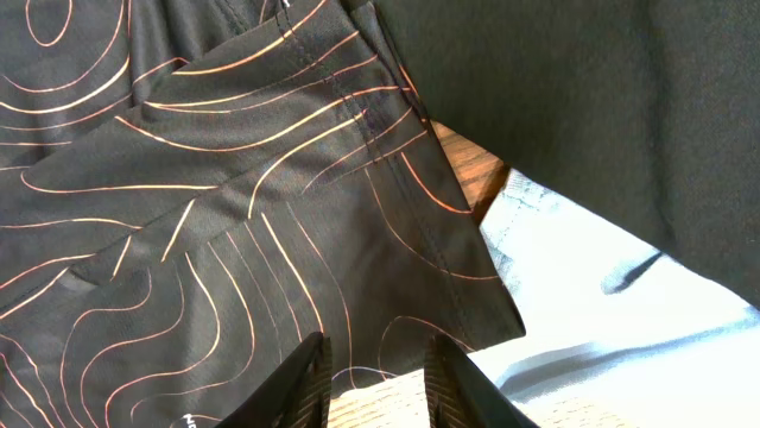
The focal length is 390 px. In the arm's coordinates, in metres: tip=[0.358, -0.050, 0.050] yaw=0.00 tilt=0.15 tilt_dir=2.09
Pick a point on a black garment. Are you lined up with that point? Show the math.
Black garment: at (239, 220)
Going straight down, the gripper lands at: (388, 259)
Gap right in the picture: about -0.059 m
Gap up in the picture: about 0.014 m
Picture right, in the arm's axes = (cos(yaw), sin(yaw)) = (cos(0.00), sin(0.00)) = (1.000, 0.000)
Picture up, in the arm's axes = (-sin(yaw), cos(yaw)) = (0.000, 1.000)
Move = gap right * picture right + gap up * picture up = -0.059 * (1.000, 0.000) + 0.014 * (0.000, 1.000) = (-0.059, 0.014) m
Goal = tip + move = (0.358, -0.050) + (-0.059, 0.014) = (0.299, -0.036) m
Distance to move = sqrt((-0.059)^2 + 0.014^2) = 0.061 m
Lined up (within 0.02 m)? 0.061 >= 0.02, so no
